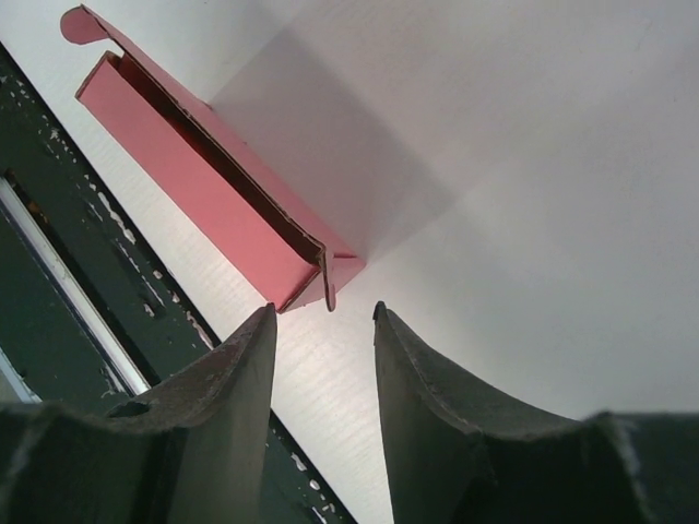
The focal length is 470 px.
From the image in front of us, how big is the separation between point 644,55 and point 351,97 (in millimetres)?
139

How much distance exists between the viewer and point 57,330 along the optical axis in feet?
0.917

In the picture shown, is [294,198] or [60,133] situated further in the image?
[60,133]

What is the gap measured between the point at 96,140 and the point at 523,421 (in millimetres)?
293

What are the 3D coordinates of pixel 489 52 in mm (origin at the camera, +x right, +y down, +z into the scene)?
(69, -103, 235)

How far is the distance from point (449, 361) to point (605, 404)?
0.550 feet

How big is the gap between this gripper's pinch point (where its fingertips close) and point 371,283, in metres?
0.101

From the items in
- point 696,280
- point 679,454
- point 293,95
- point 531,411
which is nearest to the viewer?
point 679,454

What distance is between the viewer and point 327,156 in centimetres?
25.1

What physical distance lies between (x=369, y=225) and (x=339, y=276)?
0.112ft

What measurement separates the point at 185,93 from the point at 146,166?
1.98 inches

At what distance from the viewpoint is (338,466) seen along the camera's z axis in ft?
0.827

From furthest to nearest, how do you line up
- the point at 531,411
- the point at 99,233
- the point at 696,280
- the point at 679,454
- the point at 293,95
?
the point at 99,233, the point at 293,95, the point at 696,280, the point at 531,411, the point at 679,454

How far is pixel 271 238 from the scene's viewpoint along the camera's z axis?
0.171 m

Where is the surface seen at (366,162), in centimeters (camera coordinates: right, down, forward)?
(0.8, -5.2, 24.8)

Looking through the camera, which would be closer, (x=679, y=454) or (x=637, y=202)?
(x=679, y=454)

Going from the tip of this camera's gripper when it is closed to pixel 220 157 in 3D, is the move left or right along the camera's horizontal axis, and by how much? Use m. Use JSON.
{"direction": "left", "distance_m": 0.042}

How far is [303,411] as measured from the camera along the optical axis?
0.839 ft

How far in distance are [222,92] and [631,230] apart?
0.222 meters

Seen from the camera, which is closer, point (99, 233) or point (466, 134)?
point (466, 134)

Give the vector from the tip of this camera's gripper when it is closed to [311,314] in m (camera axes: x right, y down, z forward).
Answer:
(-0.013, 0.012, 0.105)

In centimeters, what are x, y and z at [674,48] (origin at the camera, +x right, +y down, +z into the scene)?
(14.8, -9.7, 21.9)

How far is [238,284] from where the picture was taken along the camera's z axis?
262 millimetres

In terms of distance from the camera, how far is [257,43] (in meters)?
0.258

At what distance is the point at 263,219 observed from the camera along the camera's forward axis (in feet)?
0.562

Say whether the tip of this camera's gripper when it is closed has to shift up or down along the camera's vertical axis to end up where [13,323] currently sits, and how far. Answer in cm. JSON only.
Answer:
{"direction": "down", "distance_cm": 2.2}

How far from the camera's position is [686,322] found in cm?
22.0
